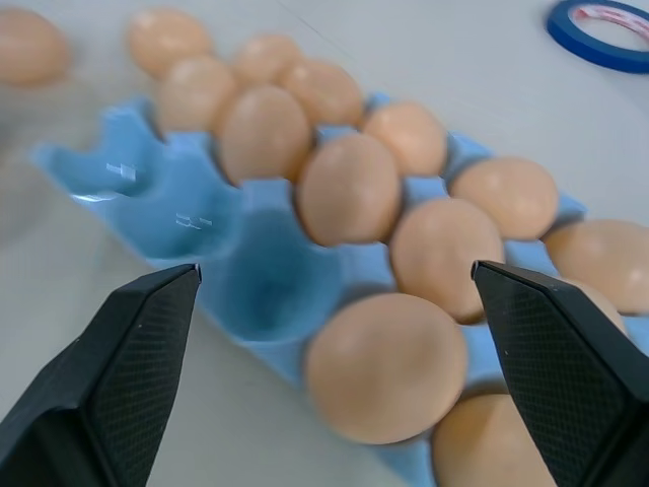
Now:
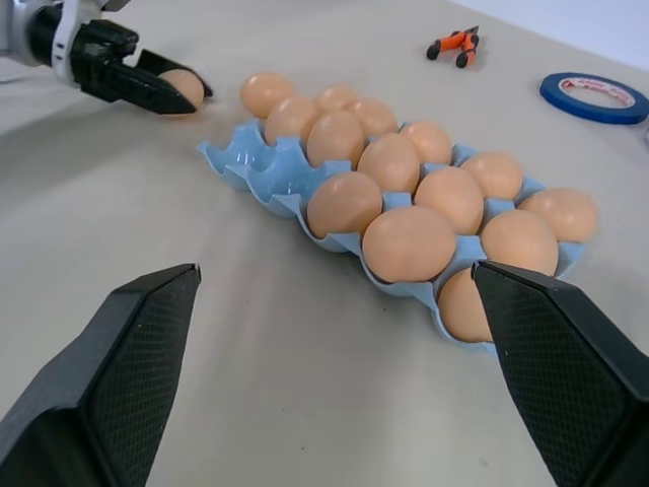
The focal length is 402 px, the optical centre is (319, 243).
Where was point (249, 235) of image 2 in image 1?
hidden
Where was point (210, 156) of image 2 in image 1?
[57, 172]
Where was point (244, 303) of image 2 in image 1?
hidden
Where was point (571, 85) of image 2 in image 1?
[585, 16]
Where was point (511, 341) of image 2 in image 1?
on the gripper
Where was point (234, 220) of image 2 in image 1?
[108, 279]
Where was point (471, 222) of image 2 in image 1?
hidden
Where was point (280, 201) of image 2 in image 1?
hidden
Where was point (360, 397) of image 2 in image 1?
out of view
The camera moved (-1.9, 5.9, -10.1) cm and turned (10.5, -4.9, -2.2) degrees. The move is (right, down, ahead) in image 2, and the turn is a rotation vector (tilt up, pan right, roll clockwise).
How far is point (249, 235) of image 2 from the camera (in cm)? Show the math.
Same point in image 1: hidden, so can't triangulate
Depth by eye ≈ 26.2 cm
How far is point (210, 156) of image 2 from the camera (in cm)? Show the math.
Same point in image 1: (57, 172)
Lens distortion: small
Corrected for the turn = (57, 172) rotated by (-10.5, 4.9, 2.2) degrees = (109, 239)
Disparity in x = 109 − 210 = -101 px
Pixels from centre = 109 − 319 = -210 px
Depth = (focal length × move right − pixels from centre × move ahead) ÷ disparity = (402 × (-1.9) − (-210) × (-10.1)) ÷ (-101) = (-763.8 − 2121) ÷ (-101) = -2884.8 ÷ (-101) = 28.6 cm
